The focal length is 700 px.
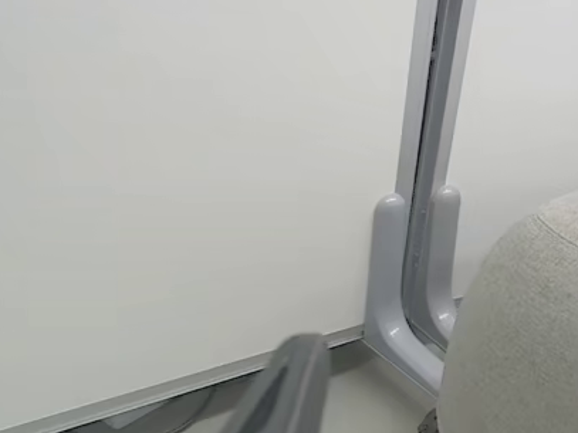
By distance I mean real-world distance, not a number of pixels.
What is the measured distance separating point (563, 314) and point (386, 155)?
1.112 feet

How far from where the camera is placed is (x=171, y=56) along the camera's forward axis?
1.970 ft

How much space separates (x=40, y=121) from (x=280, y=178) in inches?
8.03

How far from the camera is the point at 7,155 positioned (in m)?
0.575

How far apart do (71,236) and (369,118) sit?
0.945 ft

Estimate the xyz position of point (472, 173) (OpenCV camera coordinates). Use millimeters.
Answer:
(212, -53, 807)

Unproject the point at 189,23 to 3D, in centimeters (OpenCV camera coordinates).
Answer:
(-7.1, -14.8, 59.7)

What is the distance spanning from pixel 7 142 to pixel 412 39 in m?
0.361

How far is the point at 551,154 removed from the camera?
33.64 inches

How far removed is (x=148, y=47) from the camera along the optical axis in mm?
589

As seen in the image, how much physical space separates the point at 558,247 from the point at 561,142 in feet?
1.427

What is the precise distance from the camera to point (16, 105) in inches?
22.25

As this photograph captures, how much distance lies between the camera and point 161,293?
0.676 m

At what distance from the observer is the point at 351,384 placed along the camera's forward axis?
83.2 cm

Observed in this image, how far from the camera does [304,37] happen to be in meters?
0.645

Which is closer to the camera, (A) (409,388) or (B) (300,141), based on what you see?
(B) (300,141)

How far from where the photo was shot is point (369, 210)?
758 millimetres

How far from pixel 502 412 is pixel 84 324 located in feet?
1.206

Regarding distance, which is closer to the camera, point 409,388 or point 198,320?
point 198,320

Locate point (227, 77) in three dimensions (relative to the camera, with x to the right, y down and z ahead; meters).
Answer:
(-0.046, -0.114, 0.628)
